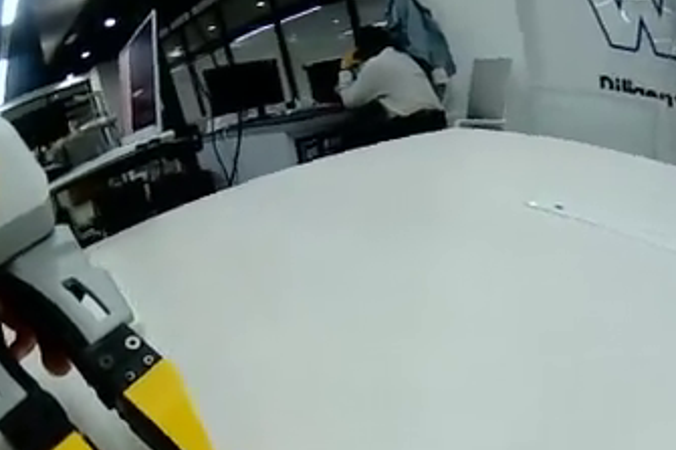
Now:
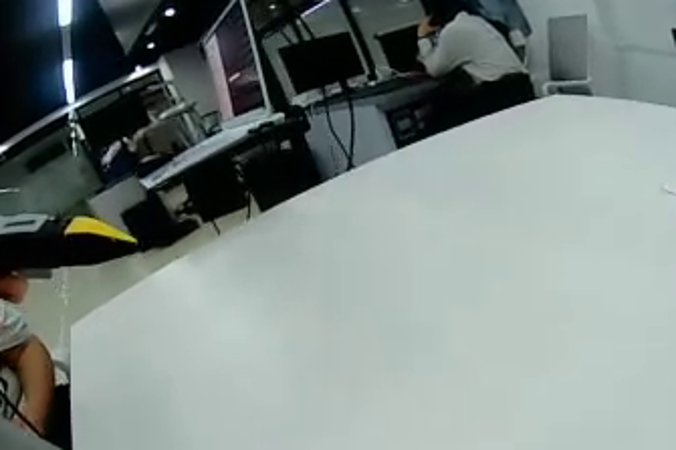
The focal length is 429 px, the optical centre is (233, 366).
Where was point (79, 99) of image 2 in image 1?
[7, 103]
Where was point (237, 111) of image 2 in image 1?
[135, 127]
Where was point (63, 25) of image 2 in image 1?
[4, 25]
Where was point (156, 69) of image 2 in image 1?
[86, 79]
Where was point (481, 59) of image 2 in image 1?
[398, 94]
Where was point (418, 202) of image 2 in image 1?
[280, 224]
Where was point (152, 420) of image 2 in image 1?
out of view
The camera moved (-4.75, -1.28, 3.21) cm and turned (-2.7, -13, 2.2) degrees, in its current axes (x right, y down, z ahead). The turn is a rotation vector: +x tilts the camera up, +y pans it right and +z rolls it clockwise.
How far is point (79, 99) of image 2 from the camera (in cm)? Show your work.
In image 1: (7, 103)
Lens distortion: too large to triangulate
Estimated depth ≈ 411.8 cm
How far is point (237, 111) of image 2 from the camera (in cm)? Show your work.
In image 1: (135, 127)
Lens distortion: too large to triangulate
Estimated depth ≈ 74.8 cm
